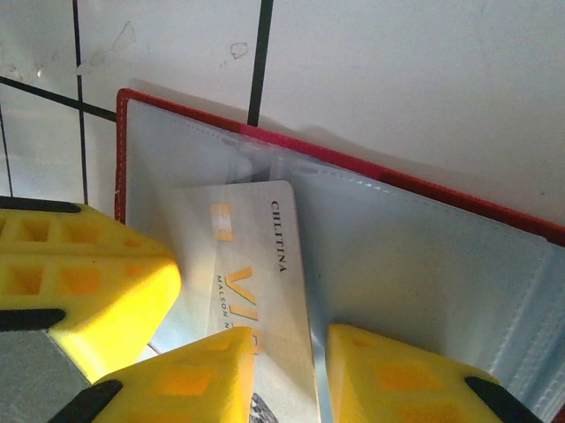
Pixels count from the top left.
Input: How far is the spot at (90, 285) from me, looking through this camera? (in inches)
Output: 3.8
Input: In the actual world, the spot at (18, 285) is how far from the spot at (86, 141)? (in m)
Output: 0.089
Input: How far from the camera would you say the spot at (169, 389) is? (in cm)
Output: 6.3
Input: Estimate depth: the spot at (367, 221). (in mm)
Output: 81
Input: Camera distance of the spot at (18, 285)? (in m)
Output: 0.088
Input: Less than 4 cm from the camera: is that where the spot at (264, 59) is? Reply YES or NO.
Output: NO
